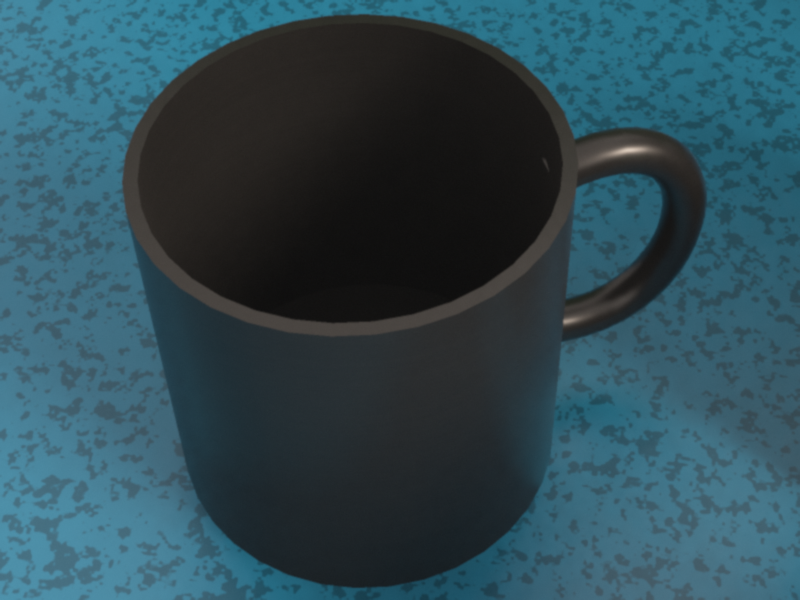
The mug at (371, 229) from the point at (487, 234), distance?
0.032 m
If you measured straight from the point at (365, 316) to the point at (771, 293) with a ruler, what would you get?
0.106 m
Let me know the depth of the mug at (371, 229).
0.367 m
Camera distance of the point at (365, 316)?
0.376 m
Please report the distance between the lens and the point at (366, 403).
0.278 m
